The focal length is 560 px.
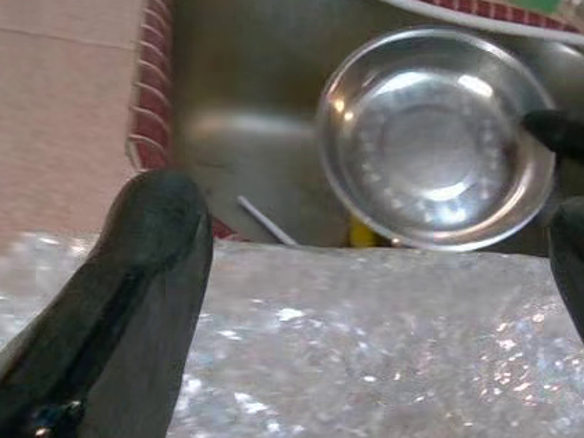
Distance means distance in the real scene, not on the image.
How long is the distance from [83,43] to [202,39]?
0.532ft

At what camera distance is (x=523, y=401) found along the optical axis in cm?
14.8

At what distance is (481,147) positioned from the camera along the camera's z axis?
1.155 ft

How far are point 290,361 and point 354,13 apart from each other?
0.380m

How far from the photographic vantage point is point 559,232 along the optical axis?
0.099m

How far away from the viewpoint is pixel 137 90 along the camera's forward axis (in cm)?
24.5

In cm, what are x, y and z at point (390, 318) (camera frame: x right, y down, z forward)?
(2.6, 2.7, 14.6)

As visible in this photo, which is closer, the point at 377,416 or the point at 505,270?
the point at 377,416

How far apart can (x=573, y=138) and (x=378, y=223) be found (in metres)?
0.126

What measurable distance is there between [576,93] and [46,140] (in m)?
0.477

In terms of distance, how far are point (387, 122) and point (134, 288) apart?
0.305 meters

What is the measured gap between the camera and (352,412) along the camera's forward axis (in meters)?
0.132

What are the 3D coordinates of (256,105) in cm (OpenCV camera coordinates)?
(-2.9, -9.7, 47.9)

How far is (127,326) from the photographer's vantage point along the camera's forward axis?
0.215 feet

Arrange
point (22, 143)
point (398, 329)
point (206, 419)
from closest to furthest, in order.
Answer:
point (206, 419) → point (398, 329) → point (22, 143)

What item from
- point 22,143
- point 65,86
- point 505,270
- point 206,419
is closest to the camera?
point 206,419

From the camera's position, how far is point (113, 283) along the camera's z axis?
0.226ft

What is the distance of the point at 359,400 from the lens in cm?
13.4

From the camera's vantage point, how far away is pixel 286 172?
0.475 m

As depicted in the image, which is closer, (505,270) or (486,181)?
(505,270)

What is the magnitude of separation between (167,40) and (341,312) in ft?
0.694

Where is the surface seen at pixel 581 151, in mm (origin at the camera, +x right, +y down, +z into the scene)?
(169, -39, 306)

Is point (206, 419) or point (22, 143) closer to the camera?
point (206, 419)
